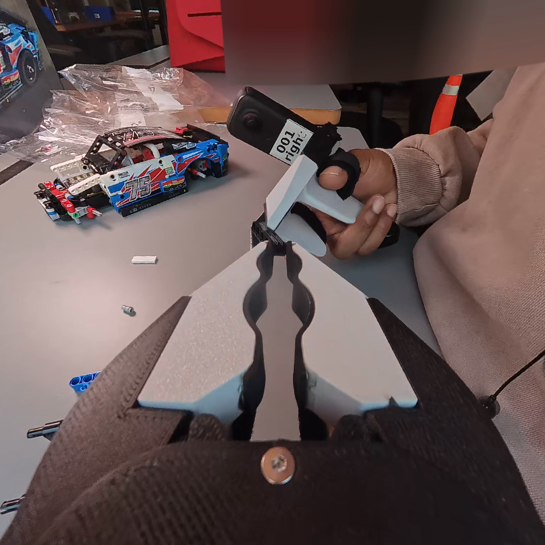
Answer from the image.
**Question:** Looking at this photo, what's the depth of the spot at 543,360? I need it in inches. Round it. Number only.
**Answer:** 6

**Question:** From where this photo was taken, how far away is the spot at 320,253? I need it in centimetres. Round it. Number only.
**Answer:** 22

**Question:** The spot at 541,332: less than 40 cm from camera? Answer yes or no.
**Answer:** Yes.

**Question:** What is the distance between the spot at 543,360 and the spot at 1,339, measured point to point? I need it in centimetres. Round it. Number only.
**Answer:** 38

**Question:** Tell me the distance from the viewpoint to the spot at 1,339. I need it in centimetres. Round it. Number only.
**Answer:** 24

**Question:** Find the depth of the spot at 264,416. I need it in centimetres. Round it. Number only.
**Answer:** 19

